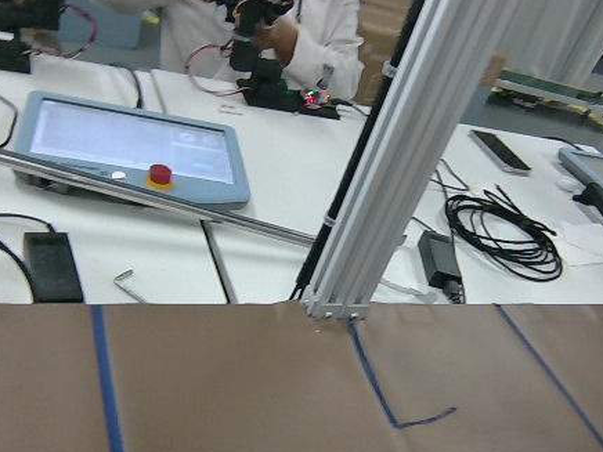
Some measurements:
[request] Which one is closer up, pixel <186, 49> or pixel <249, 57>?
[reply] pixel <249, 57>
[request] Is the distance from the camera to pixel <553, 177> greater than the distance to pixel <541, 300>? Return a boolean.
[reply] true
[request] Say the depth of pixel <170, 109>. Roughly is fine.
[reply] 43in
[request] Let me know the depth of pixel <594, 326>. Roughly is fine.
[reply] 33in
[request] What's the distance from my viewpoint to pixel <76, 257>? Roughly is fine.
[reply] 29in
